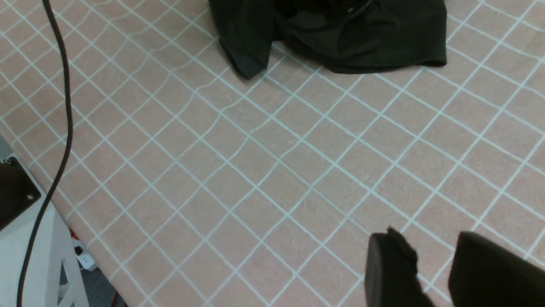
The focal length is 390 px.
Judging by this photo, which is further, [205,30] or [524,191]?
[205,30]

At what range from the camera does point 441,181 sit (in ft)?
1.222

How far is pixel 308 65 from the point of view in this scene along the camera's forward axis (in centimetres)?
45.1

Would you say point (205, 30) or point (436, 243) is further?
point (205, 30)

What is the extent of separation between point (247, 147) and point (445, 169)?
204mm

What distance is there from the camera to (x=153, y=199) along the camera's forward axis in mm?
426

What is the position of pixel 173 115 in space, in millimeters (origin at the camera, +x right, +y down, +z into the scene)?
(-128, -54, 463)

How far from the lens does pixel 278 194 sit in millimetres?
399

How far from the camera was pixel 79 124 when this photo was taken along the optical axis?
0.485m

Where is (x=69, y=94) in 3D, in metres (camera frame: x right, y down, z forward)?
(-0.268, -0.084, 0.494)

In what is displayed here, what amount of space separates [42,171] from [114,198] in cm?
11.0

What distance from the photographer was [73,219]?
435mm

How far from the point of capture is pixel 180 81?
1.572 ft

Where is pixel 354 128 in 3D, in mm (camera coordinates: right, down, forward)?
(79, -34, 410)

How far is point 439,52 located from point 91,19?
466 mm

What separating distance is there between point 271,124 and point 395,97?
137 mm

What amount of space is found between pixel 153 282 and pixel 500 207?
1.114 ft

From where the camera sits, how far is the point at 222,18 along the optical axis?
1.594 feet

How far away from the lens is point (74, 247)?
441 millimetres

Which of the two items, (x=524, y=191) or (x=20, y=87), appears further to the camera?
(x=20, y=87)

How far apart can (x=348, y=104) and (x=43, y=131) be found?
381 mm
